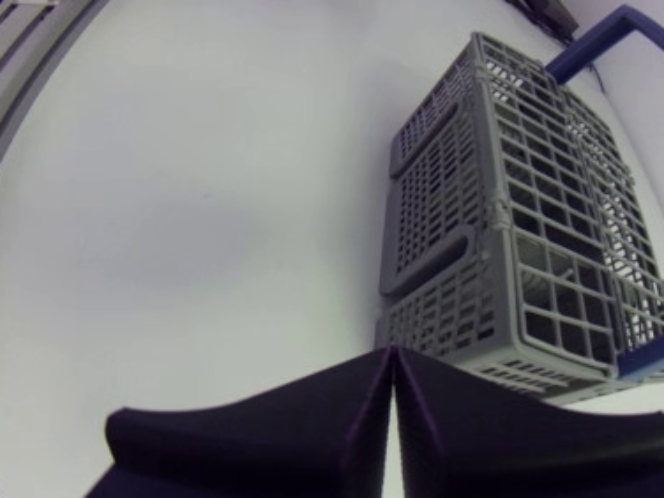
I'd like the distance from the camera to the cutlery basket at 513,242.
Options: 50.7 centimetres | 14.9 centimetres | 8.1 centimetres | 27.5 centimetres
14.9 centimetres
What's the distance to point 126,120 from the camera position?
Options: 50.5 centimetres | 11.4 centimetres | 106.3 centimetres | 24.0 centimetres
24.0 centimetres
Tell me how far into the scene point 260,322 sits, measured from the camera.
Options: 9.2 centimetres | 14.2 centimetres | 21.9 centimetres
21.9 centimetres
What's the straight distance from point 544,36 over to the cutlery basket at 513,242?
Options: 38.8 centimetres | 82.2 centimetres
82.2 centimetres
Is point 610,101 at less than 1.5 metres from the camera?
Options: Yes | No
Yes
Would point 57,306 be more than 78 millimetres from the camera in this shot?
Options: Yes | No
Yes
